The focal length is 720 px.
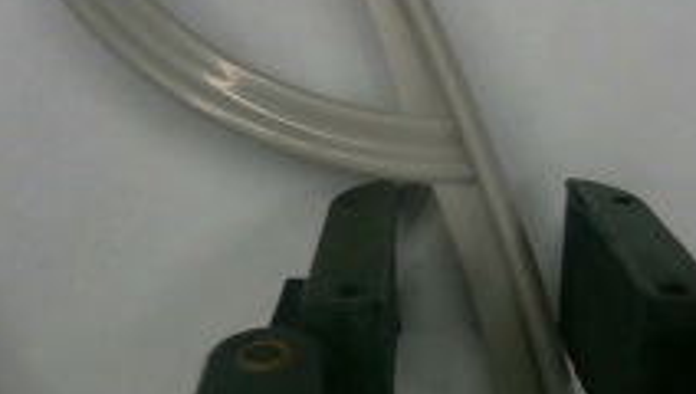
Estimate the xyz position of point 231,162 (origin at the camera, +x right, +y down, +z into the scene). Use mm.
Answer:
(-18, -6, 117)

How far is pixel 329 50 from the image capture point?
117mm

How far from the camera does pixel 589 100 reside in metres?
0.113

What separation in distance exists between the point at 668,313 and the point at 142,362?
8.1 centimetres

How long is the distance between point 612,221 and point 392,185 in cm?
2.9

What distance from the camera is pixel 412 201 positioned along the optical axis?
97 mm

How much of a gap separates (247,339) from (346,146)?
0.100 feet

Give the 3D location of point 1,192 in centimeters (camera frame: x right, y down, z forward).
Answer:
(-5.5, -0.1, 12.0)

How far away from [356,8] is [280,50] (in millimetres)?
14

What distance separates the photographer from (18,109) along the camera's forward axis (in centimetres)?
12.1

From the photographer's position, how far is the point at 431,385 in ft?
0.361

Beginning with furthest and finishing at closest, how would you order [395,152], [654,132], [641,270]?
[654,132]
[395,152]
[641,270]

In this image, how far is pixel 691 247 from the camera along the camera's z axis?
10.9 cm

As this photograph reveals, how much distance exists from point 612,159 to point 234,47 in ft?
0.210

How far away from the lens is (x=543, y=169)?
4.43 inches

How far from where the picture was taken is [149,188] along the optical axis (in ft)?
0.388

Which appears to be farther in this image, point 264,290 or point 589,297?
point 264,290

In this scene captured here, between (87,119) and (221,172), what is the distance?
24mm

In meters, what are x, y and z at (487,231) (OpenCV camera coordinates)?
(0.018, 0.004, 0.090)

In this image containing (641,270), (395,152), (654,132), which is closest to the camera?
(641,270)

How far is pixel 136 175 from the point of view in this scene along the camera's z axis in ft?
0.389

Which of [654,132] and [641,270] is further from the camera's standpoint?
[654,132]

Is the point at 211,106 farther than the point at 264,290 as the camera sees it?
No
